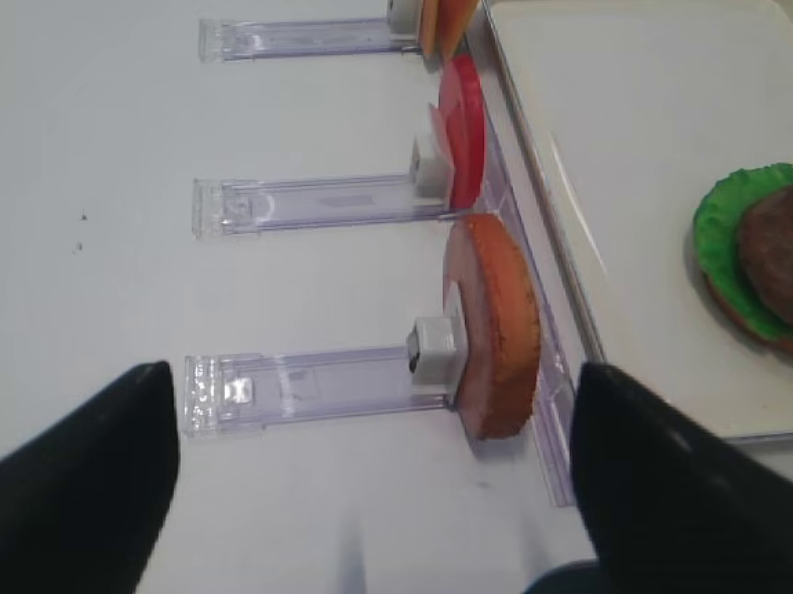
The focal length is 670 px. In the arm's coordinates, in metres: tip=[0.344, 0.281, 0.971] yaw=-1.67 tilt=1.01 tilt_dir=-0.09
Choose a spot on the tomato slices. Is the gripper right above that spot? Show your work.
Tomato slices: at (464, 138)
Where the gripper would land: (372, 585)
Gap right in the image ~ 0.048 m
Gap up in the image ~ 0.193 m
Image right, in the arm's axes = (cos(yaw), sin(yaw)) = (cos(-1.67), sin(-1.67)) = (-0.099, -0.995)
Image up, in the arm's axes = (-sin(yaw), cos(yaw)) = (0.995, -0.099)
Move = gap right * image right + gap up * image up = 0.048 * (-0.099, -0.995) + 0.193 * (0.995, -0.099) = (0.187, -0.067) m
Target = tip + move = (0.344, 0.281) + (0.187, -0.067) = (0.531, 0.214) m
Distance to move = sqrt(0.187**2 + (-0.067)**2) = 0.199 m
Lined up (within 0.02 m)? 0.199 >= 0.02, so no
